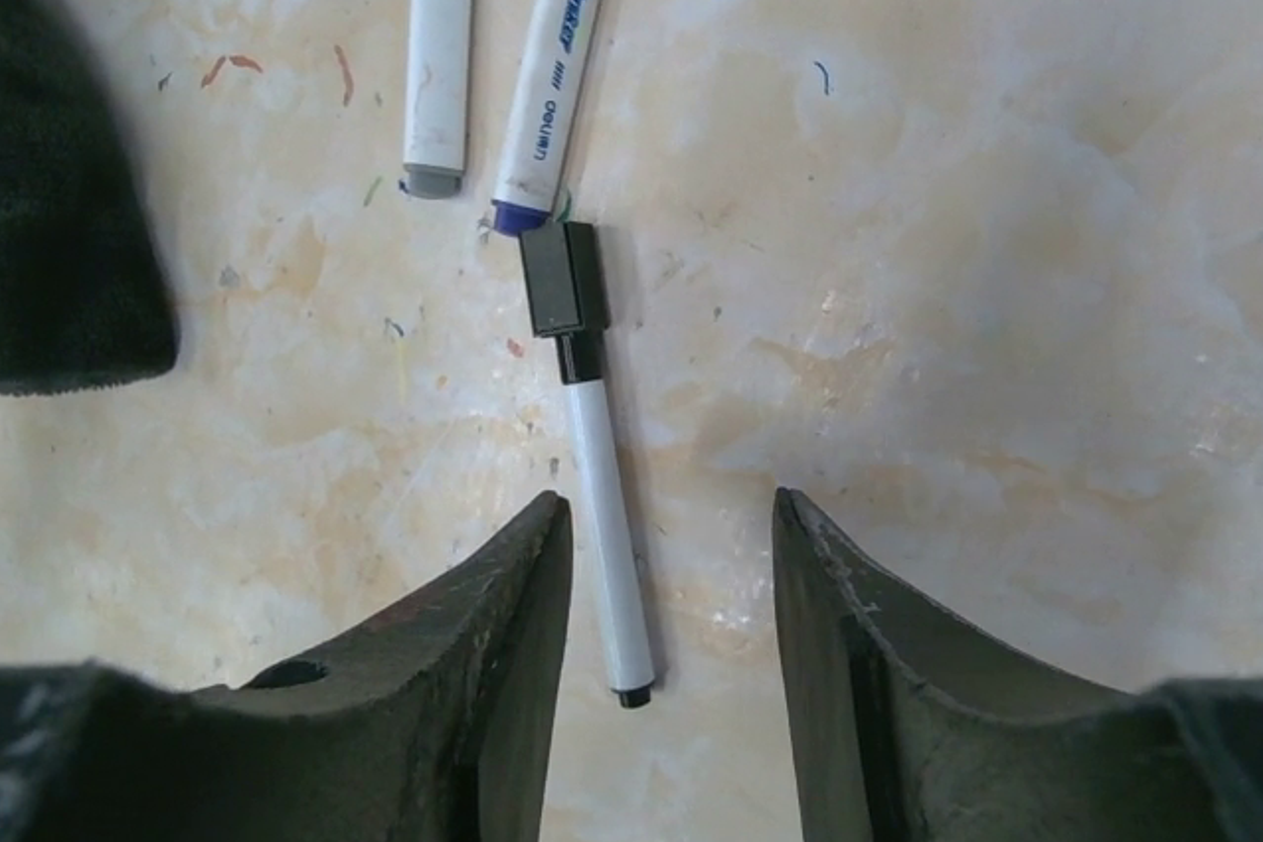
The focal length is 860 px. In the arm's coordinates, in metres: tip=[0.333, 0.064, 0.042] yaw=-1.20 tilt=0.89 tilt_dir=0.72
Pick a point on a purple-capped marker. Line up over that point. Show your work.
Purple-capped marker: at (554, 70)
Going straight down, the gripper lands at: (735, 482)
Gap right in the picture ≈ -0.036 m
Gap up in the picture ≈ 0.085 m
Picture right, in the arm's axes = (cos(yaw), sin(yaw)) = (cos(-1.20), sin(-1.20)) = (0.362, -0.932)
Picture up, in the arm's axes = (-sin(yaw), cos(yaw)) = (0.932, 0.362)
Move = gap right × picture right + gap up × picture up = -0.036 × (0.362, -0.932) + 0.085 × (0.932, 0.362) = (0.066, 0.064) m
Goal = tip + move = (0.333, 0.064) + (0.066, 0.064) = (0.399, 0.128) m
Length of the move = √(0.066² + 0.064²) = 0.092 m
Lined up to begin with (within 0.02 m)? 0.092 ≥ 0.02, so no
